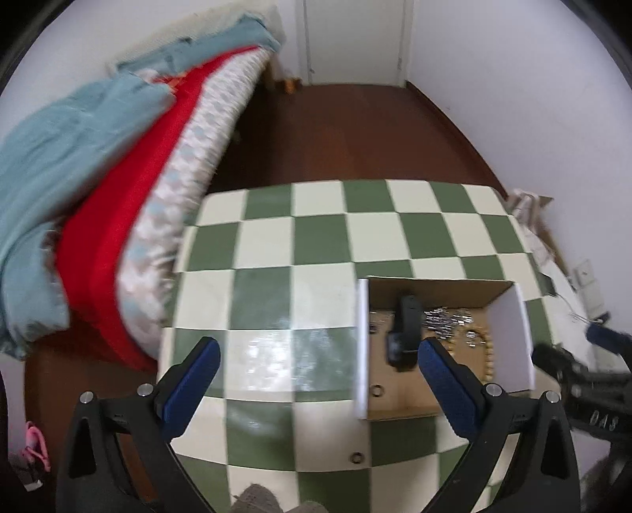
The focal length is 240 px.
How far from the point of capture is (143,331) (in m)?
0.284

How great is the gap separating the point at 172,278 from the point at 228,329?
150 mm

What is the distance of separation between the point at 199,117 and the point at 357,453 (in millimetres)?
777

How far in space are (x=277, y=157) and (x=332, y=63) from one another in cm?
126.6

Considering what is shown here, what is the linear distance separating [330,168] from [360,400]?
1058mm

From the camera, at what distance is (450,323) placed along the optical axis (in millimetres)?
248

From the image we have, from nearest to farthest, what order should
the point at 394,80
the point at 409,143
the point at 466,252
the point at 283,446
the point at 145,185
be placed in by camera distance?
the point at 283,446
the point at 466,252
the point at 145,185
the point at 409,143
the point at 394,80

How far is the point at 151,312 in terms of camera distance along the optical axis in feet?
0.927

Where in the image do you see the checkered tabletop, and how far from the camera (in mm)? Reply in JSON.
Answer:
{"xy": [277, 245], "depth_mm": 314}

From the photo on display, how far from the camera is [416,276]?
285 mm

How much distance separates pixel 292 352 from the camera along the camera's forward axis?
247 millimetres

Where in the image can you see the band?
(405,336)

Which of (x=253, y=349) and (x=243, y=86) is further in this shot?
(x=243, y=86)

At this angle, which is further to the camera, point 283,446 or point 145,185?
point 145,185

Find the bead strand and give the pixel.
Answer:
[490,355]

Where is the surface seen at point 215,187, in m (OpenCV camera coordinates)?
(-0.487, -0.380, 1.028)

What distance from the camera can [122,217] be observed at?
0.981ft

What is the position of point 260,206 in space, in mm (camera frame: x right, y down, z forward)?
(-88, -92, 349)

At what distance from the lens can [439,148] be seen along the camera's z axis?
1.157m

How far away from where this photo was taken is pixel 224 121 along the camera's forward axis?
22.09 inches
